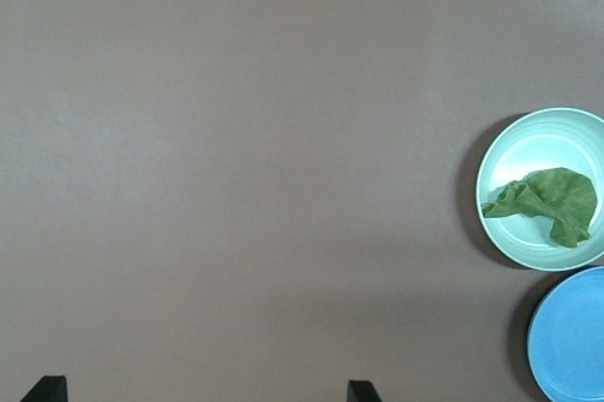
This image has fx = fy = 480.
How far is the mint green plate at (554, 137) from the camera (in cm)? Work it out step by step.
True size ≈ 19.9 cm
Edge pixels: (550, 109), (550, 270)
Size in pixels = 270 − 109 = 161 px
Depth = focal length × true size ÷ size in pixels = 480 × 19.9 ÷ 161 = 59.3 cm
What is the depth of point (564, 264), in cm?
59.3
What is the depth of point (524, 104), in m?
0.594
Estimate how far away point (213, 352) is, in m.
0.605
